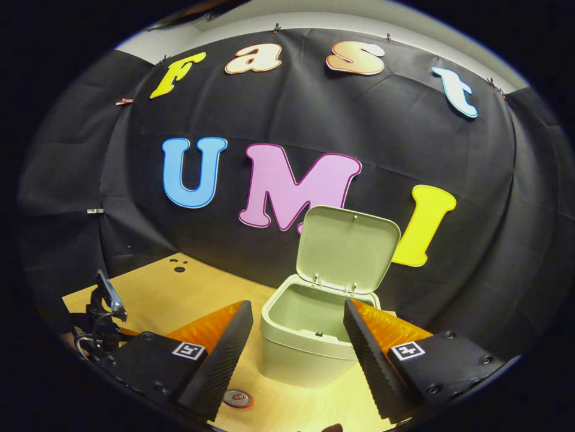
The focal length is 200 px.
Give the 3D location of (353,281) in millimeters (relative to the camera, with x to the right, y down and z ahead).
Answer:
(140, 160, 371)

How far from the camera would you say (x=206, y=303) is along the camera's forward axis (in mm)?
585

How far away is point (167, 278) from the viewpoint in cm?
66.4

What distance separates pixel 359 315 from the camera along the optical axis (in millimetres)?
108

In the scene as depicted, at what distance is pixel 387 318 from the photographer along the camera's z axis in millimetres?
97

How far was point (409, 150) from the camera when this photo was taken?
44.3 centimetres

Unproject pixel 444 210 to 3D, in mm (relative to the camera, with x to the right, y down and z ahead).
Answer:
(478, -25, 442)

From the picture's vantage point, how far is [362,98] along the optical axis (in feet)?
1.45

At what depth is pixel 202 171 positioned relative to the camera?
0.62 metres

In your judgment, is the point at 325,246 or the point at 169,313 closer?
the point at 325,246

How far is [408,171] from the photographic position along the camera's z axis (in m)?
0.46

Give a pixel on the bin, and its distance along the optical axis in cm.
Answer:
[307,339], 21.8 cm

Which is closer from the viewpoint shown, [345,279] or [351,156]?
[345,279]

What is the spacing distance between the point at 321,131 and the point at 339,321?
23.79 inches

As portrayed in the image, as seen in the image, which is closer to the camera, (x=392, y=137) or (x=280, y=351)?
(x=280, y=351)

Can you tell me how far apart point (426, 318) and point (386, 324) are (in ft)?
2.70

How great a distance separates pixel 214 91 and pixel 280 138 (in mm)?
360

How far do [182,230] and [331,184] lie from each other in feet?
2.20
